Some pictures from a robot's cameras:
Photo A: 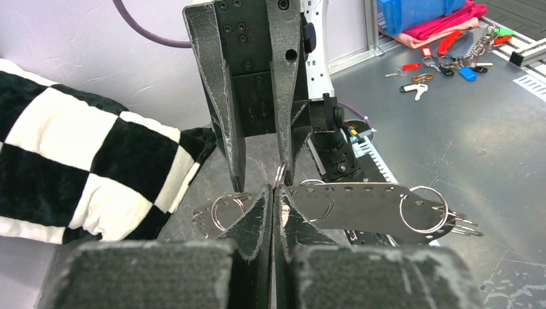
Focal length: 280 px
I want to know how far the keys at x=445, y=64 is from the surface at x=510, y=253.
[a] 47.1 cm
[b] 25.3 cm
[a] 47.1 cm

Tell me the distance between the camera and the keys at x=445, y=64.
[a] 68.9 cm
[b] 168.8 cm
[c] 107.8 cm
[a] 68.9 cm

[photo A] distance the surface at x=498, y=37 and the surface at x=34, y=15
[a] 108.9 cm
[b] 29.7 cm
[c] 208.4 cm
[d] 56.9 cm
[a] 108.9 cm

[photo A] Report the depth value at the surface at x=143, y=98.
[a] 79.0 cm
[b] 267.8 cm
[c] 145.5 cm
[a] 79.0 cm

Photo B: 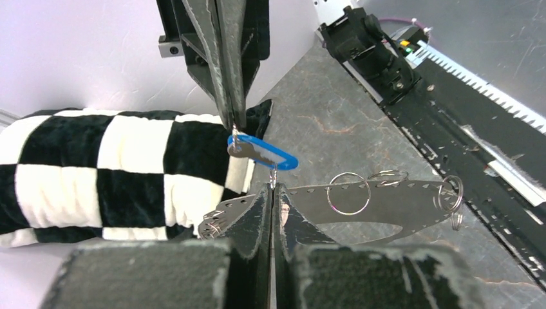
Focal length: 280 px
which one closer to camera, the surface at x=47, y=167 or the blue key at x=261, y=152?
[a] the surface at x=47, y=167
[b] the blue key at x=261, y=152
[b] the blue key at x=261, y=152

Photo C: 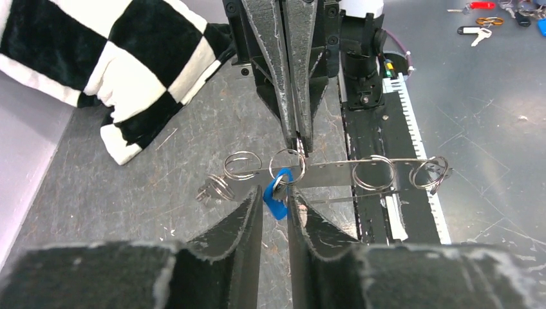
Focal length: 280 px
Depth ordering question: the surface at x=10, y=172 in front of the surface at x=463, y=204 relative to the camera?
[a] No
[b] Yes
[a] No

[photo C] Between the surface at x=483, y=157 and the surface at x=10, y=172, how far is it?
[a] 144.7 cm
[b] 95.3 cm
[b] 95.3 cm

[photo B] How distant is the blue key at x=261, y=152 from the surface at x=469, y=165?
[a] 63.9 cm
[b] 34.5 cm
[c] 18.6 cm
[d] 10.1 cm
[b] 34.5 cm

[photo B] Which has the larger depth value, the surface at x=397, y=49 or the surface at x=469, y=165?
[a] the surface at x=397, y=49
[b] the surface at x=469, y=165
[a] the surface at x=397, y=49

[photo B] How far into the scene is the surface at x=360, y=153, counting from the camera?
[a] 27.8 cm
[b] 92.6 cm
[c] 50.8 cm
[c] 50.8 cm

